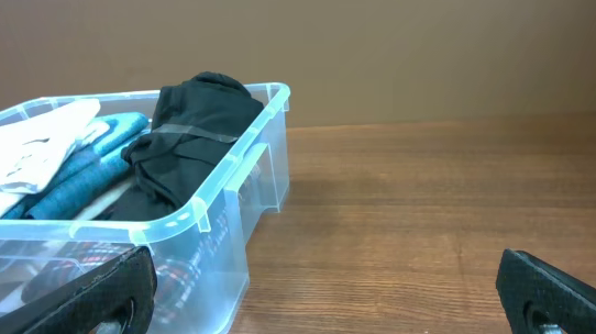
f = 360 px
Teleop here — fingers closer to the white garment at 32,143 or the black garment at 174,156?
the black garment
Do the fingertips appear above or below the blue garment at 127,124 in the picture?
below
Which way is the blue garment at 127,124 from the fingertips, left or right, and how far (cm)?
left by 23 centimetres
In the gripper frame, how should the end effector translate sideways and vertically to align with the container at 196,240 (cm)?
left by 9 centimetres, down by 9 centimetres
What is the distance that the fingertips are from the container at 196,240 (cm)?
roughly 17 centimetres
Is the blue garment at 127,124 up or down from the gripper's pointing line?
down
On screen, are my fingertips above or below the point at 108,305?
above
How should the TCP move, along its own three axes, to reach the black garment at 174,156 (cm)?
left by 15 centimetres, down by 8 centimetres, forward by 21 centimetres
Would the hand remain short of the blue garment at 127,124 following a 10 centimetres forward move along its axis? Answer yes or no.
yes
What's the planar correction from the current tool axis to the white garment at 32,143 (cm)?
left by 29 centimetres, down by 7 centimetres
